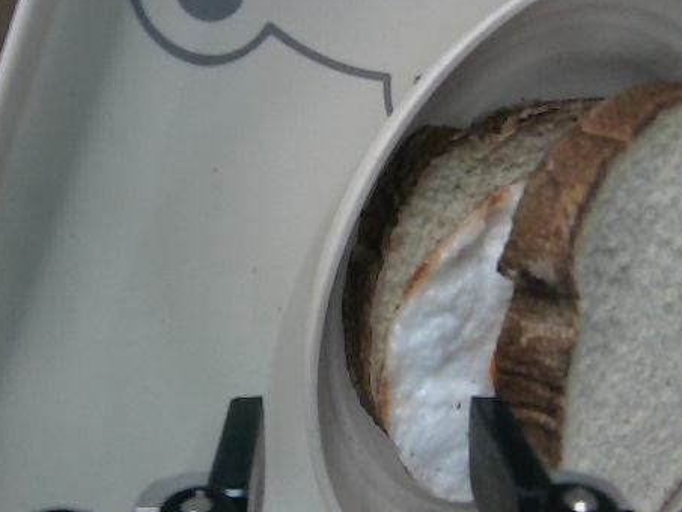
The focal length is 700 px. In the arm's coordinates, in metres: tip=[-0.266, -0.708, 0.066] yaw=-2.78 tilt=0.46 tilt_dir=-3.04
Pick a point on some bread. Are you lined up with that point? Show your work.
Bread: pixel (619, 255)
Spot straight below the gripper: (276, 348)
Offset right in the image ≈ 0.089 m
Offset up in the image ≈ 0.027 m
Image right, in the arm's axes = (cos(yaw), sin(yaw)) = (cos(-2.78), sin(-2.78)) = (-0.935, -0.354)
Image up, in the arm's axes = (-sin(yaw), cos(yaw)) = (0.354, -0.935)
Move = offset right × image right + offset up × image up = 0.089 × (-0.935, -0.354) + 0.027 × (0.354, -0.935) = (-0.074, -0.057) m
Target = tip + move = (-0.266, -0.708) + (-0.074, -0.057) = (-0.340, -0.765) m
Length of the move = √((-0.074)² + (-0.057)²) = 0.093 m
Lined up (within 0.02 m)? 0.093 ≥ 0.02, so no
